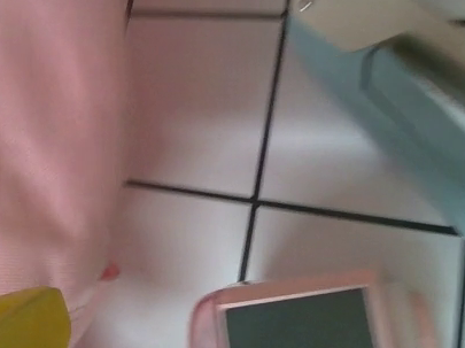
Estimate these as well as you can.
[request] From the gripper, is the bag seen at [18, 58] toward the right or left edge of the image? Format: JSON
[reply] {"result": "left"}
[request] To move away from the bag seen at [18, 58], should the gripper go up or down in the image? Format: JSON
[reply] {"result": "down"}
